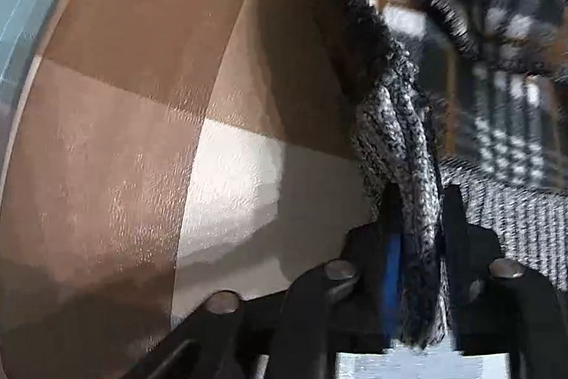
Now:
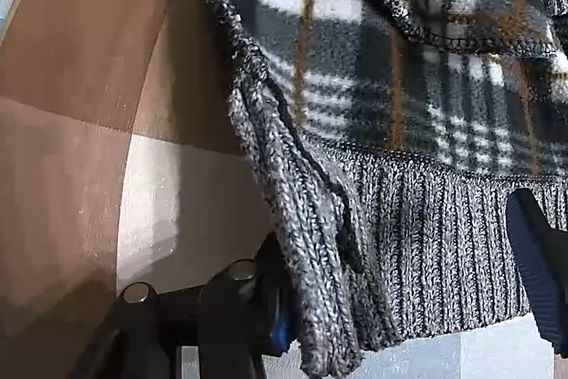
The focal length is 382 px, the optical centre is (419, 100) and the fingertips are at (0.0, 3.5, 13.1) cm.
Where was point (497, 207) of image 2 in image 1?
[527, 215]
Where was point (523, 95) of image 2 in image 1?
[554, 115]
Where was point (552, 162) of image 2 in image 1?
out of view
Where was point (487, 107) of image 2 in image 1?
[524, 124]
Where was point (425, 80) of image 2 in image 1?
[474, 94]
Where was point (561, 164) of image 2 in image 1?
out of view
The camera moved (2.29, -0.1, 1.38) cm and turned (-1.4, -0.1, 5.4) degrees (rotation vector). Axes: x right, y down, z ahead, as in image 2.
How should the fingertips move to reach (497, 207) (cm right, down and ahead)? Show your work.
Same point in image 1: (527, 215)
Lens distortion: too large to triangulate
Depth by eye ≈ 16.0 cm
Right of the camera ≈ 3.4 cm
Down from the camera ≈ 4.7 cm
Offset = (right, down, depth) - fingertips = (3.4, 4.7, 16.0) - (0.0, 3.5, 13.1) = (3.4, 1.2, 2.9) cm
Would the fingertips close on that exact spot? no
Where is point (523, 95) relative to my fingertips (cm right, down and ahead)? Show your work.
Same point in image 1: (554, 115)
Lens distortion: too large to triangulate
Depth by eye ≈ 19.5 cm
Right of the camera ≈ 5.5 cm
Down from the camera ≈ -0.3 cm
Offset = (right, down, depth) - fingertips = (5.5, -0.3, 19.5) - (0.0, 3.5, 13.1) = (5.5, -3.8, 6.4) cm
Would the fingertips close on that exact spot? no
